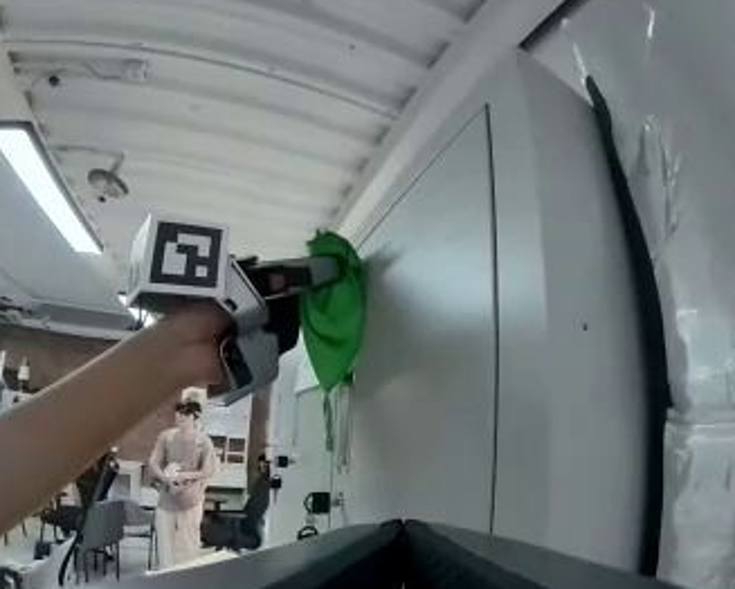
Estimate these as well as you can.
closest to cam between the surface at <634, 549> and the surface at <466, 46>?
surface at <634, 549>

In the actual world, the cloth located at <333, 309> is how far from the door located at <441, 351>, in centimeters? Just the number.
17.3

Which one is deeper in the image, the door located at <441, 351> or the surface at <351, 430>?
surface at <351, 430>

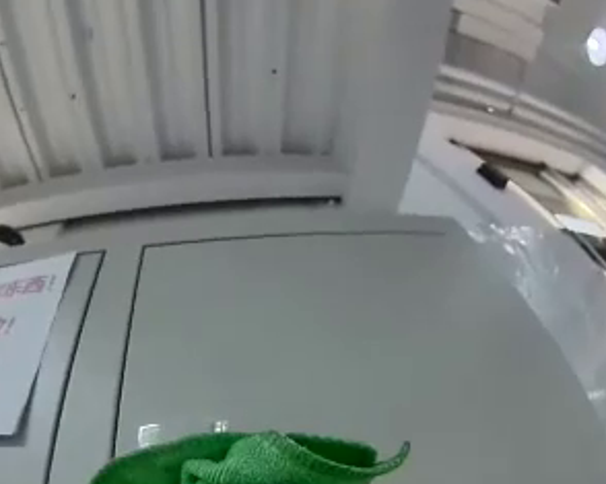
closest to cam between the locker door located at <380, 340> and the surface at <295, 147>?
locker door located at <380, 340>

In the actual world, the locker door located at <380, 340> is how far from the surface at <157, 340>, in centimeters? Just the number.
12.8

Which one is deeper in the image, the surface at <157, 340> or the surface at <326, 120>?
surface at <326, 120>

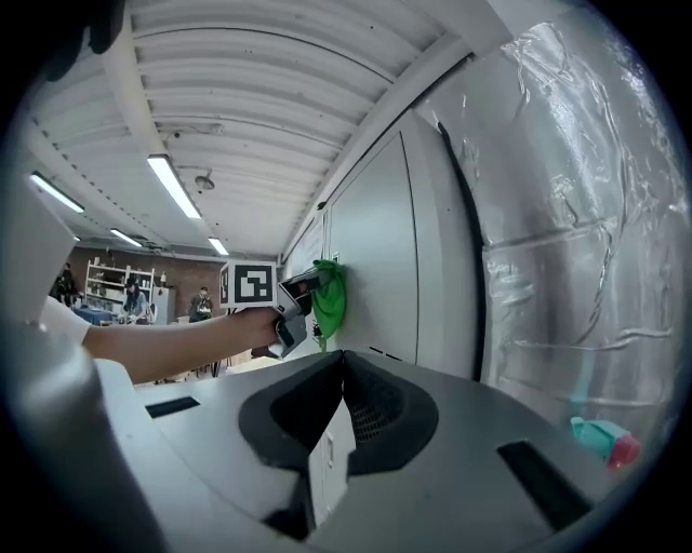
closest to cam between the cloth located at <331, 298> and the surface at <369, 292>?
surface at <369, 292>

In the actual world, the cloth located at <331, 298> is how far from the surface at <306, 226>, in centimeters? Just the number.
248.8

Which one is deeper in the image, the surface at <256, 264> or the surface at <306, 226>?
surface at <306, 226>

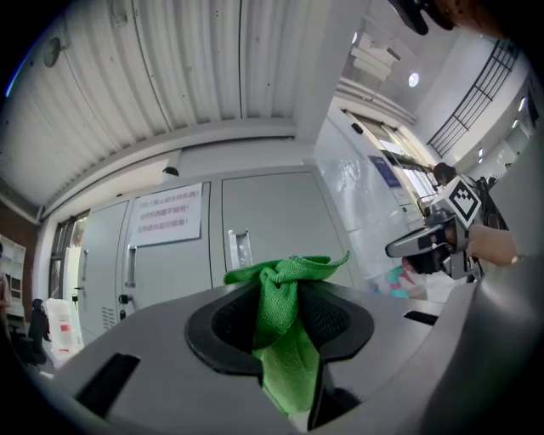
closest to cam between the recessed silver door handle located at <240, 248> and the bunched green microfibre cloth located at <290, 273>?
bunched green microfibre cloth

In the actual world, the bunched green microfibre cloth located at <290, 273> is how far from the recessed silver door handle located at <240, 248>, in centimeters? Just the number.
19.6

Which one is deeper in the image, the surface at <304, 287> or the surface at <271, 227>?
surface at <271, 227>

